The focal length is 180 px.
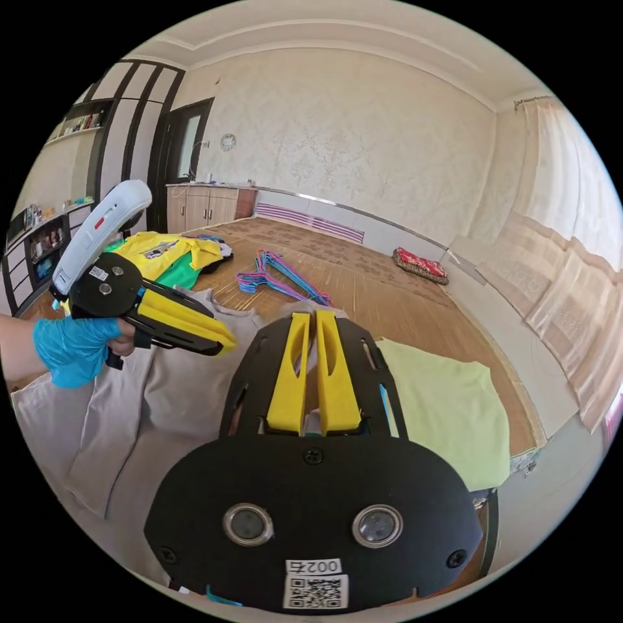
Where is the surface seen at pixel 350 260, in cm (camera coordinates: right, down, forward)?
(30.5, -45.4, 144.0)

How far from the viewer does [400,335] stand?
0.704 m

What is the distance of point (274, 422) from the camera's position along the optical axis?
0.192ft

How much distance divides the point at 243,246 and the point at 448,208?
94.00 inches

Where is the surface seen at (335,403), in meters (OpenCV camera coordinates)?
(0.009, 0.035, 0.065)

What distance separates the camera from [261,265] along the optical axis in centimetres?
76.2

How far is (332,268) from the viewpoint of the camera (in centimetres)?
113.5

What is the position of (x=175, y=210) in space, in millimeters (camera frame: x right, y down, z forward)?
(-1905, -1445, 1816)

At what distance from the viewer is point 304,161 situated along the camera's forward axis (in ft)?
5.785

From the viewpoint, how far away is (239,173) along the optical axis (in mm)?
1922

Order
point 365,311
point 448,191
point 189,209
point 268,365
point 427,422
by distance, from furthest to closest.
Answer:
point 189,209 → point 448,191 → point 365,311 → point 427,422 → point 268,365

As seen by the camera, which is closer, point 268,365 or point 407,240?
point 268,365

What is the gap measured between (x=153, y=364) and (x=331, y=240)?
1968 mm

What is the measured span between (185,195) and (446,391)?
289.5 cm

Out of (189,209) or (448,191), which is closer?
(448,191)

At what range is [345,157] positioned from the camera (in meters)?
1.657

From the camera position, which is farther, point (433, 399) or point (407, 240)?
point (407, 240)

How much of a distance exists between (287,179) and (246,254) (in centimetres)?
166.9

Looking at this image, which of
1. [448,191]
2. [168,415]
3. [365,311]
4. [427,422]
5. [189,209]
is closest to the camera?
[427,422]

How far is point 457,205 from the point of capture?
1587mm

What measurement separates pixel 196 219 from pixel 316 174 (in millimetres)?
1627

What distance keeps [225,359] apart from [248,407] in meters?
0.377

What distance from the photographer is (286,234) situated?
165.0 centimetres
